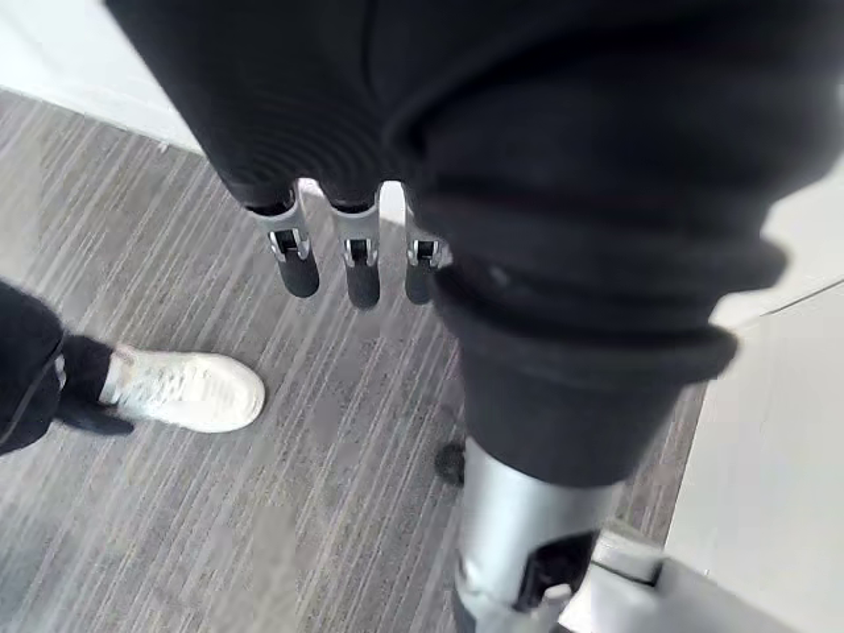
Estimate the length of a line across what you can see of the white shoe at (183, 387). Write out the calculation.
Real size ≈ 9.9 cm
Edges: (177, 425), (190, 354)
Apparent size = √((190 − 177)² + (425 − 354)²) = 72 px
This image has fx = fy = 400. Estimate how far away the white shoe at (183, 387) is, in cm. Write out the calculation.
Distance from the camera = focal length × real size ÷ apparent size = 400 × 9.9 ÷ 72 = 55.0 cm
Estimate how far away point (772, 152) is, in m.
0.06
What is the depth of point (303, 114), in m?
0.07
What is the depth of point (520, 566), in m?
0.10
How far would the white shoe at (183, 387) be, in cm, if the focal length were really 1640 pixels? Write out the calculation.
Distance from the camera = focal length × real size ÷ apparent size = 1640 × 9.9 ÷ 72 = 225.5 cm
